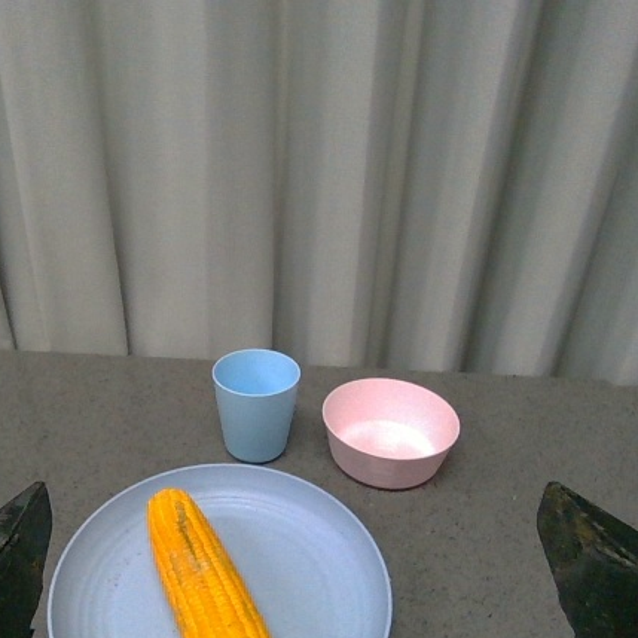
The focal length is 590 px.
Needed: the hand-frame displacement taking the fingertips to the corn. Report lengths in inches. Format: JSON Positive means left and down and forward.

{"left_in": 0.5, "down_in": 9.1, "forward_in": 5.3}

